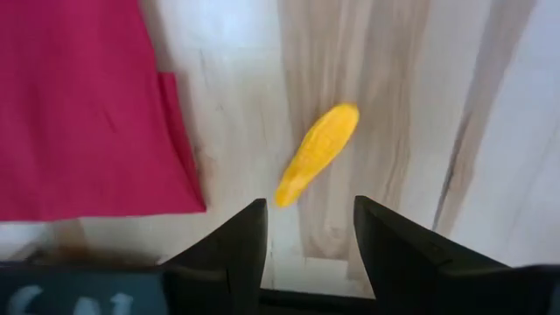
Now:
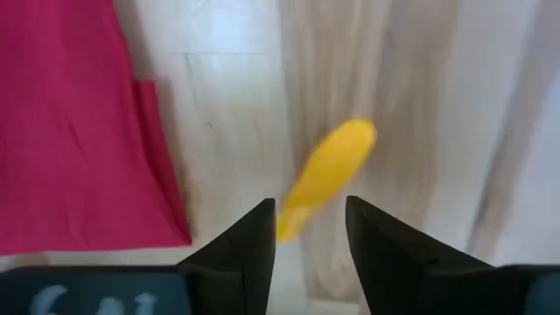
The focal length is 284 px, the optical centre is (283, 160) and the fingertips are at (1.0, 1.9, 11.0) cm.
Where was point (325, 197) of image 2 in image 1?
[319, 169]
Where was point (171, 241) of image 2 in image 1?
[189, 208]
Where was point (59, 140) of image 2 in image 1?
[95, 126]
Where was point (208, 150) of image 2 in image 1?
[219, 131]
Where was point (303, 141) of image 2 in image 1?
[299, 122]
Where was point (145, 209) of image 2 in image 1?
[167, 181]
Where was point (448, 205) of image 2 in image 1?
[421, 175]
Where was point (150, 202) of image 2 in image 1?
[171, 176]
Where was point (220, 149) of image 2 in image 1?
[230, 129]
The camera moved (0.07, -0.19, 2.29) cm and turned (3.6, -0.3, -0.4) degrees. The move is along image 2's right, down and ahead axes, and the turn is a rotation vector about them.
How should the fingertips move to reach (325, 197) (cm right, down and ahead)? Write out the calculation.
Same point in image 1: (319, 169)
Lens distortion: small
Corrected for the turn = (319, 169) rotated by (-3.6, 0.3, 0.4) degrees = (321, 187)
Shift in y = 187 - 197 = -10 px
Pixels from centre = 187 - 160 = 27 px
Depth = (focal length * move down - pixels from centre * move ahead) / shift = (284 * (-0.19) - 27 * 2.29) / (-10) = (-53.96 - 61.83) / (-10) = -115.79 / (-10) = 11.6 cm
Right of the camera = (x - centre x) * depth / focal length = (325 - 283) * 11.6 / 284 = 1.7 cm
Down from the camera = (y - centre y) * depth / focal length = (197 - 160) * 11.6 / 284 = 1.5 cm
Offset = (right, down, depth) - fingertips = (1.7, 1.5, 11.6) - (1.0, 1.9, 11.0) = (0.7, -0.4, 0.6) cm
Would the fingertips close on that exact spot? maybe
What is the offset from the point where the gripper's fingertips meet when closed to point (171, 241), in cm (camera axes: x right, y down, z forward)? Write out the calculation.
Same point in image 1: (189, 208)
Lens distortion: small
Corrected for the turn = (189, 208) rotated by (-3.6, 0.3, 0.4) degrees = (189, 226)
Shift in x = 189 - 171 = 18 px
Pixels from centre = 189 - 283 = -94 px
Depth = (focal length * move right - pixels from centre * move ahead) / shift = (284 * 0.07 - (-94) * 2.29) / 18 = (19.88 - (-215.26)) / 18 = 235.14 / 18 = 13.1 cm
Right of the camera = (x - centre x) * depth / focal length = (171 - 283) * 13.1 / 284 = -5.2 cm
Down from the camera = (y - centre y) * depth / focal length = (241 - 160) * 13.1 / 284 = 3.7 cm
Offset = (right, down, depth) - fingertips = (-5.2, 3.7, 13.1) - (1.0, 1.9, 11.0) = (-6.2, 1.8, 2.1) cm
Would the fingertips close on that exact spot? no
